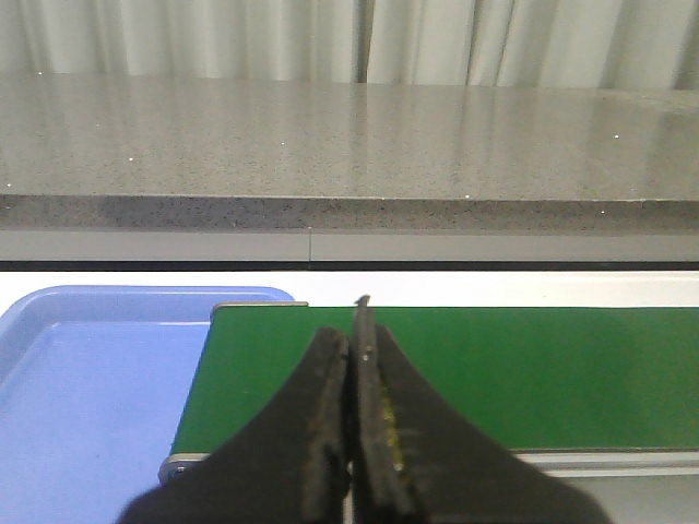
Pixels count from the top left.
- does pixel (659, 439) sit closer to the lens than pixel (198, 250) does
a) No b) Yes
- b
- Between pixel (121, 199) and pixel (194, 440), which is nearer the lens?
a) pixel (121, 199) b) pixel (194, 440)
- b
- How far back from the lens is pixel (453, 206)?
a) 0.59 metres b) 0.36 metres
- a
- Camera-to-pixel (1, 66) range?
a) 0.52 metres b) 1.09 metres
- b
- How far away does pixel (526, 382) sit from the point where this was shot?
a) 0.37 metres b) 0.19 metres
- a
